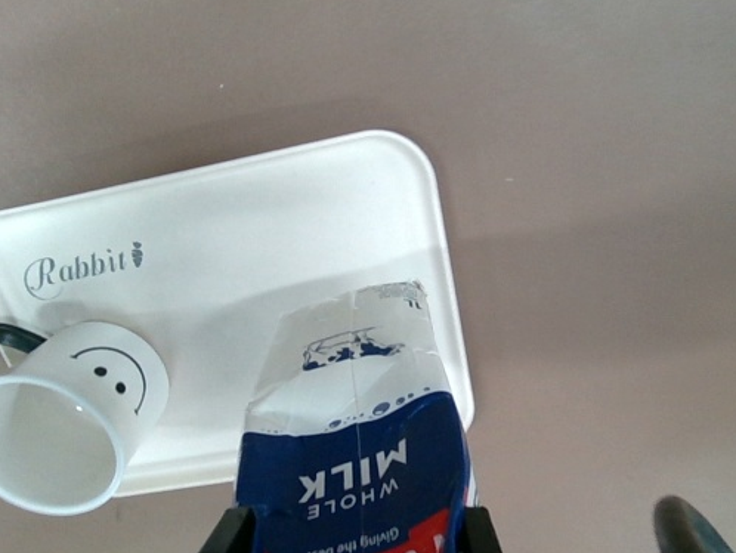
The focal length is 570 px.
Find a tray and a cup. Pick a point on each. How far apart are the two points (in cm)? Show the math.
Tray: pixel (194, 258), depth: about 35.4 cm
Cup: pixel (50, 431), depth: about 35.3 cm
Gap across the image: about 14.0 cm
Depth gap = 35.4 - 35.3 = 0.1 cm
Straight-line distance = sqrt(gap across the image^2 + depth gap^2) = sqrt(14.0^2 + 0.1^2) = 14.0 cm
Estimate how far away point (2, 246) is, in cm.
35.5
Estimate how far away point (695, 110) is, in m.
0.320
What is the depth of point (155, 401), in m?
0.369
